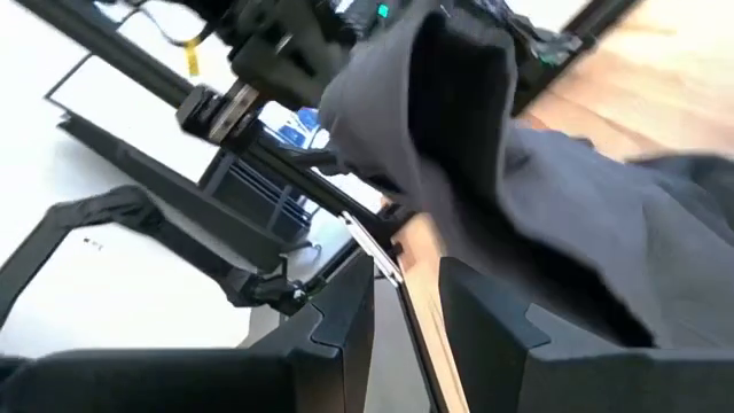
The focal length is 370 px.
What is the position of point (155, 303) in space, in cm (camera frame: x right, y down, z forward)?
(-140.7, 61.5, 236.7)

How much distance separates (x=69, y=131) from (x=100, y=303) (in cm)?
119.0

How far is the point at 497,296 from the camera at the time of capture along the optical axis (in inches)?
3.04

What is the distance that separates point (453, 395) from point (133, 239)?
2646 millimetres

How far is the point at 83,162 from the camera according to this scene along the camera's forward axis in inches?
97.63

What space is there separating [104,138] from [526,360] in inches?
109.31

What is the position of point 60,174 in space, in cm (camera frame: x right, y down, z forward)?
(-200.2, -21.1, 233.9)

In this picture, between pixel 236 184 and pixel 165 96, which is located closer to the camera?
pixel 165 96

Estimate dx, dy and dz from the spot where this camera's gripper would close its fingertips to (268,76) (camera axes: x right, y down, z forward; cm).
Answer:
(-7.6, -10.1, 12.1)

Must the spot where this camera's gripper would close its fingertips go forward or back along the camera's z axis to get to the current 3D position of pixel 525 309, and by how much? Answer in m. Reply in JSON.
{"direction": "back", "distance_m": 0.038}

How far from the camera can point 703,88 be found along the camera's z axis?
0.393 meters

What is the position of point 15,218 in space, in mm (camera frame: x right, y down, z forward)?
(-1984, 58, 2031)

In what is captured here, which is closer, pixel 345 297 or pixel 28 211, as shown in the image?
pixel 345 297

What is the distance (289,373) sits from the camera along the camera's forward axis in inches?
1.35

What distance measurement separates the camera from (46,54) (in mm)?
2456

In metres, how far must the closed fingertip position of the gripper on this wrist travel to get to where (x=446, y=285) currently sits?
0.016

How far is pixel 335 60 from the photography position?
0.767ft

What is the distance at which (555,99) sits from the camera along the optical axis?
1.818 ft

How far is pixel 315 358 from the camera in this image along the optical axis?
4.3cm

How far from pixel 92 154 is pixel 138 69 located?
2.666 metres

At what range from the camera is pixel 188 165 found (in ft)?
7.869

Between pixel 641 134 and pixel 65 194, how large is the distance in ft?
9.570

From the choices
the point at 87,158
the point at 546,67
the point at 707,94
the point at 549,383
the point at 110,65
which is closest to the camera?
the point at 549,383

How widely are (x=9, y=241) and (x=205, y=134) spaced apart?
250.1 cm

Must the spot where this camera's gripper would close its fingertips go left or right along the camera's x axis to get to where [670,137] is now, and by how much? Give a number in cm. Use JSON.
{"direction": "right", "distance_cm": 30.5}

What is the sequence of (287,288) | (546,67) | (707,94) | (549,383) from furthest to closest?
(287,288)
(546,67)
(707,94)
(549,383)

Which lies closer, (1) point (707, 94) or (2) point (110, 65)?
(1) point (707, 94)
